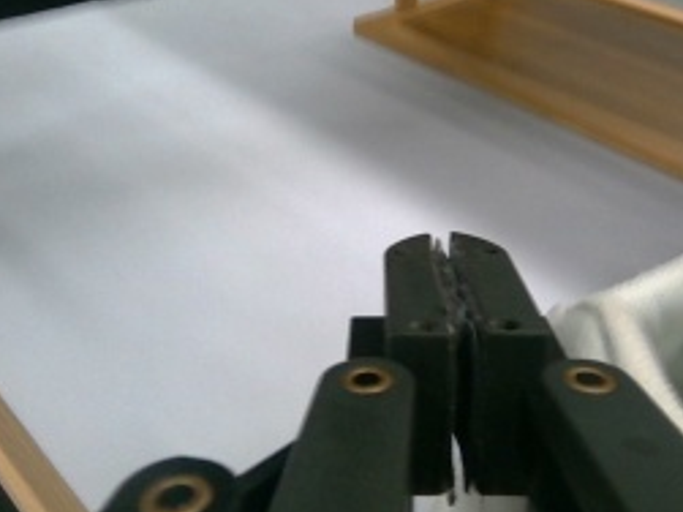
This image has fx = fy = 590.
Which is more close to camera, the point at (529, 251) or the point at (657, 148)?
point at (529, 251)
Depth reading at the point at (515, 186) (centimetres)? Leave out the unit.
28.5
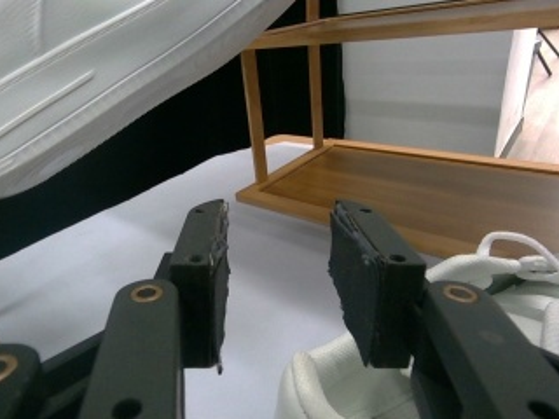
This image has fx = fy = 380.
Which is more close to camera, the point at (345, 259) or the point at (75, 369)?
point at (75, 369)
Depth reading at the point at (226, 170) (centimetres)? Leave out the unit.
58.8
